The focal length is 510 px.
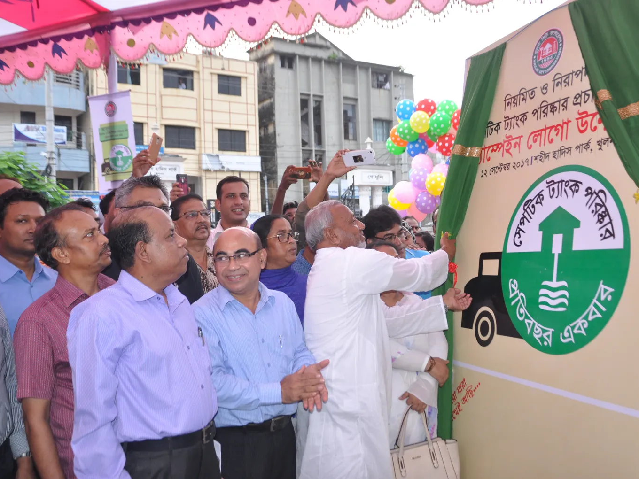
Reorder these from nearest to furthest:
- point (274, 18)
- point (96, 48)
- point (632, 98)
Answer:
point (632, 98), point (274, 18), point (96, 48)

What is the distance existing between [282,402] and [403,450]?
925 mm

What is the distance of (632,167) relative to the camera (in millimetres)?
1994

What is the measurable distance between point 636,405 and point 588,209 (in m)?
0.84

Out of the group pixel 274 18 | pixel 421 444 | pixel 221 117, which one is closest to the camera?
pixel 421 444

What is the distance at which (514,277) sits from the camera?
2.66 metres

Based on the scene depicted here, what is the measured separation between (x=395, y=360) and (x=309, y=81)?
21547 millimetres

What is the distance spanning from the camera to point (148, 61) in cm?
434

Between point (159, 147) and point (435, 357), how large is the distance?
257 cm

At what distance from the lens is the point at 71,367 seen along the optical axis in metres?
1.86

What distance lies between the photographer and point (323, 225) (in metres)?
2.68

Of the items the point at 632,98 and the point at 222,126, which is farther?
the point at 222,126

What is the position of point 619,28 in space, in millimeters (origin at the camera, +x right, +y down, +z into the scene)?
(1248, -877, 2089)

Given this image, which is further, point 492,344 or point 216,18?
point 216,18

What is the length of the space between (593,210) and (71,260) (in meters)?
2.27

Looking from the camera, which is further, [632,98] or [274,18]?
[274,18]

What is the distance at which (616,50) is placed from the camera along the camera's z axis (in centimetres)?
210

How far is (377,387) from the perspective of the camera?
96.5 inches

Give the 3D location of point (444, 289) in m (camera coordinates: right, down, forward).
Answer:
(0.77, 0.30, 3.10)

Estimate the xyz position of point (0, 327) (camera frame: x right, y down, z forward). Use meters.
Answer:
(-1.32, 0.37, 2.12)

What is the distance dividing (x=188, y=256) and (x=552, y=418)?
186cm

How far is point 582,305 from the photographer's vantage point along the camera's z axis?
2264mm

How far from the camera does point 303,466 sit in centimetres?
244
